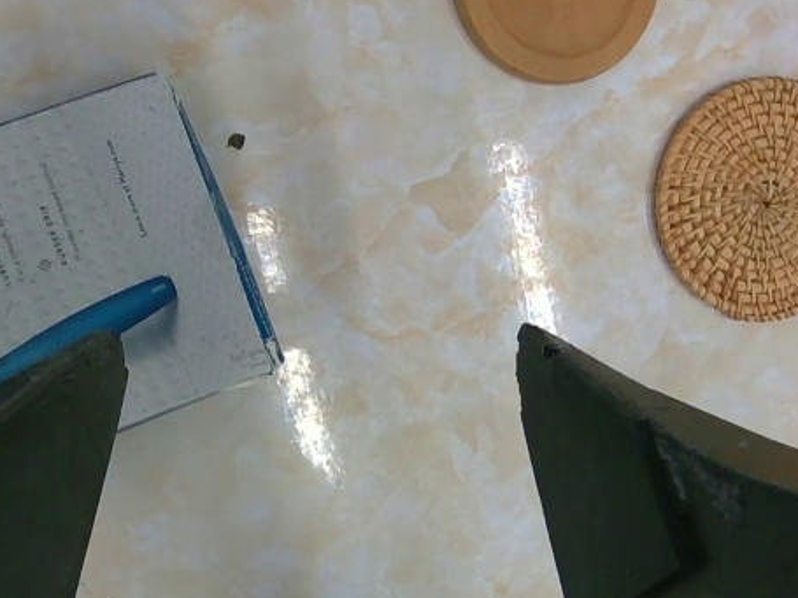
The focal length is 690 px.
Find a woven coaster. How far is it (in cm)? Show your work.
Position in the image: (762, 174)
Opposite edges: (759, 78), (759, 320)
Span in pixels = 320 - 78 = 242 px
Real span ~ 10.7 cm
Distance from the camera = focal length * real span / span in pixels = 690 * 10.7 / 242 = 30.5 cm
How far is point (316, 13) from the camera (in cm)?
27.2
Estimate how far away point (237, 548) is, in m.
0.281
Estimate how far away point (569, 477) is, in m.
0.115
